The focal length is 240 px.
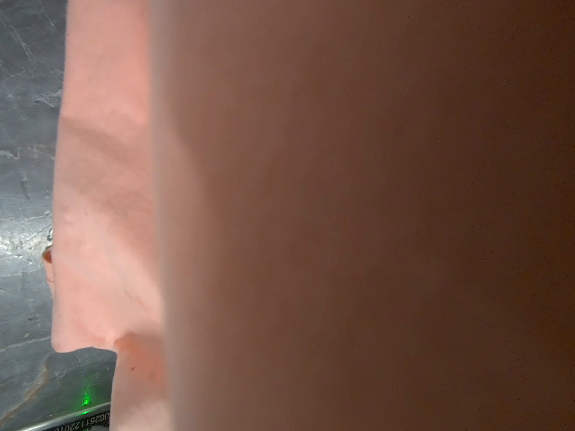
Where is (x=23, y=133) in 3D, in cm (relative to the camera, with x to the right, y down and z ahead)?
(-16.1, -4.7, 12.8)

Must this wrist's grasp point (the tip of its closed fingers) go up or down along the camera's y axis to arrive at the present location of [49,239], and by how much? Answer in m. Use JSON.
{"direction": "up", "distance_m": 0.035}

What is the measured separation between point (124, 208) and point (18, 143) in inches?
4.25

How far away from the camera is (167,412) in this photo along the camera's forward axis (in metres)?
0.10

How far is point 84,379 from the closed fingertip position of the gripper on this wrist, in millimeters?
228

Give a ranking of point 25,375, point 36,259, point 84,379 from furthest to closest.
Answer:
1. point 84,379
2. point 25,375
3. point 36,259

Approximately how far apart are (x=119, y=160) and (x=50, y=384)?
232 millimetres

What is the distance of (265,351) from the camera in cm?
8.5

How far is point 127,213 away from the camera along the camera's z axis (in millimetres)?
95

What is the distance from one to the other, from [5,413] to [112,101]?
27.6 centimetres

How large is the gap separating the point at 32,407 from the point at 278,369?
266mm

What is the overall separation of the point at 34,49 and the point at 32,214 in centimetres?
9.6

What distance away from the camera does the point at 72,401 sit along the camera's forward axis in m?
0.20

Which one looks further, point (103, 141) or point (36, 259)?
point (36, 259)

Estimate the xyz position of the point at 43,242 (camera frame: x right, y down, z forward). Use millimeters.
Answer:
(-174, 18, 151)

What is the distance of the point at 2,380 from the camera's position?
0.17 meters

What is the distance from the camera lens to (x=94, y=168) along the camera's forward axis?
0.09 metres

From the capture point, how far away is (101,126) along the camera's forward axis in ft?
0.31

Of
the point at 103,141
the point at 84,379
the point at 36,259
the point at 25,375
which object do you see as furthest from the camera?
the point at 84,379

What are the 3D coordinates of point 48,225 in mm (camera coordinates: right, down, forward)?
(-168, 7, 149)

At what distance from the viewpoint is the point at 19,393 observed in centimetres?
17.6

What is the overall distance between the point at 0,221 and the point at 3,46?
9.9 centimetres

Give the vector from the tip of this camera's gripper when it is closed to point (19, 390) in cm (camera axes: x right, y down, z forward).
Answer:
(-21.2, 8.8, 8.2)

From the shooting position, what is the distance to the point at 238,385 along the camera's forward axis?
93 mm

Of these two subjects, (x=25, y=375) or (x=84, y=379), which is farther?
(x=84, y=379)

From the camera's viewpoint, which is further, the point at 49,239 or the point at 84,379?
the point at 84,379
